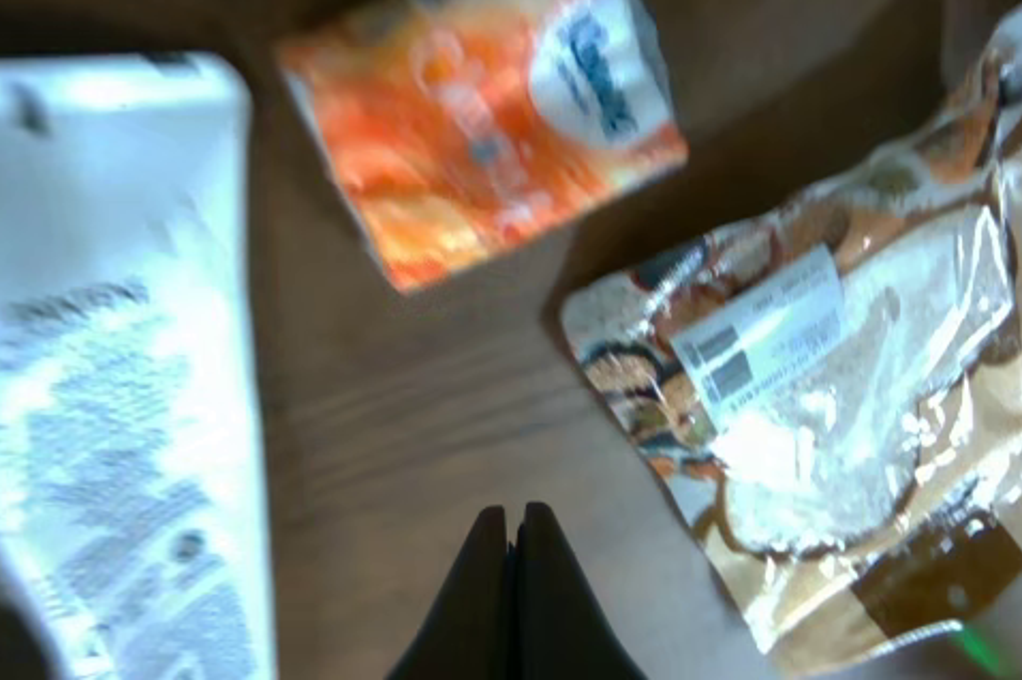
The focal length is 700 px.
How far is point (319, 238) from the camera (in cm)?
16.5
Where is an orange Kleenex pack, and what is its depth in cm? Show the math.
Pixel: (484, 99)
Opposite edges: (333, 173), (652, 35)
Size in pixels = √((652 - 333)² + (173 - 35)²) = 348 px
Actual size ≈ 7.3 cm
Depth = focal length · actual size / size in pixels = 700 · 7.3 / 348 = 14.7 cm
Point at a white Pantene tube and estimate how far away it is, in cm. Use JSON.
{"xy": [45, 409], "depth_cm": 12.2}
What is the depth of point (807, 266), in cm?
19.5
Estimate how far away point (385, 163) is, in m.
0.135
